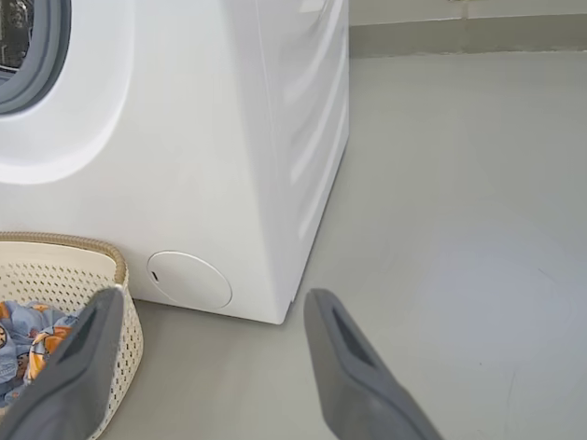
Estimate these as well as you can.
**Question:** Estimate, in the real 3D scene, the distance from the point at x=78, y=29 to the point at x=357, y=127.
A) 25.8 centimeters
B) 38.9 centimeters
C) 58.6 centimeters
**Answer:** C

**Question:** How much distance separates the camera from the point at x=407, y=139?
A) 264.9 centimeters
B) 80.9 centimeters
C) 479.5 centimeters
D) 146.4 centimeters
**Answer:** B

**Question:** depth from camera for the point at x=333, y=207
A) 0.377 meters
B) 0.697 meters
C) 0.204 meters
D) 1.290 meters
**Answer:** B

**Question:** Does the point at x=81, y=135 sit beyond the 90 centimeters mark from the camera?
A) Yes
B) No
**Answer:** B

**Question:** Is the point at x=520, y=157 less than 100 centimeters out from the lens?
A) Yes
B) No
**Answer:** A

